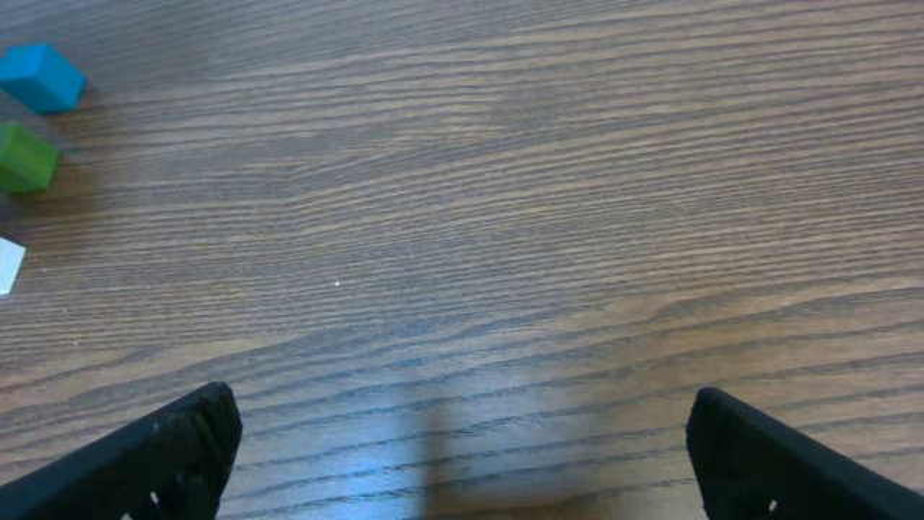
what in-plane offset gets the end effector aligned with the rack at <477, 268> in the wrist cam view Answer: I'd need a view that shows the rack, and this one doesn't.
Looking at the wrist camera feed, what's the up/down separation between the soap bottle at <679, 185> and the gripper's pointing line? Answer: This image doesn't seem to have a soap bottle in it.
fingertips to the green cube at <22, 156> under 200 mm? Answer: No
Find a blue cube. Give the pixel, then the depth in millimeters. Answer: <41, 75>, 274 mm
